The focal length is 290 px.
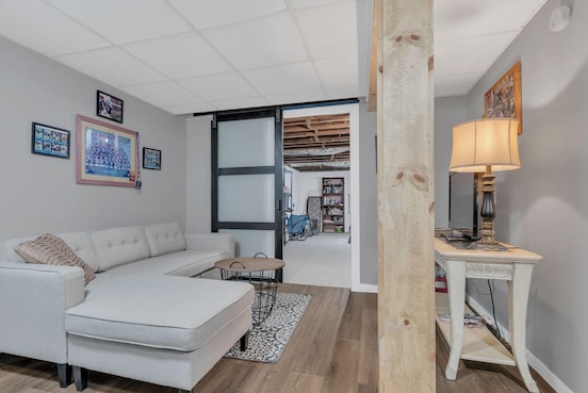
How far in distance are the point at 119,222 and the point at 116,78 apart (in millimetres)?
1477

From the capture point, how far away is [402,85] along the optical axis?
1129 millimetres

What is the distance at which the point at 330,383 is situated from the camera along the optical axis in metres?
1.72

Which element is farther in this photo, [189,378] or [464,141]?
[464,141]

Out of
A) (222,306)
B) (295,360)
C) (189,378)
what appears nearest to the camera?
(189,378)

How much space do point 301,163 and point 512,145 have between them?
7.94 meters

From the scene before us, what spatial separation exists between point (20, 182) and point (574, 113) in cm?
364

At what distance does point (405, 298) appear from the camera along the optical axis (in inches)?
44.0

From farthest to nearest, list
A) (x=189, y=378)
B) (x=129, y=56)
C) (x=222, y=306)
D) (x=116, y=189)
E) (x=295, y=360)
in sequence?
1. (x=116, y=189)
2. (x=129, y=56)
3. (x=295, y=360)
4. (x=222, y=306)
5. (x=189, y=378)

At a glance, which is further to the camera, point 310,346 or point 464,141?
point 310,346

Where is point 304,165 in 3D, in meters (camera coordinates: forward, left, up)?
(10.14, -0.31, 1.05)

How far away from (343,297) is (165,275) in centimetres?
197

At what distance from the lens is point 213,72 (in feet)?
9.11

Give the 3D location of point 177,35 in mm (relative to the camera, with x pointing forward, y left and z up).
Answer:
(2134, 862, 1176)

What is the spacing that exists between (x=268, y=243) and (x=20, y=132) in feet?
9.14

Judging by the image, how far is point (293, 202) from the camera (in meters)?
11.0

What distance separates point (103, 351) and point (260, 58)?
7.78 ft

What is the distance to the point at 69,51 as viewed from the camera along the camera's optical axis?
2302mm

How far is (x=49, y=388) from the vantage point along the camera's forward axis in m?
1.60

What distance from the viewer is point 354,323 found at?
2627 mm

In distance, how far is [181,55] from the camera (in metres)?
2.42

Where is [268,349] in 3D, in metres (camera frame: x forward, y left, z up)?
(2.09, 0.19, -1.12)
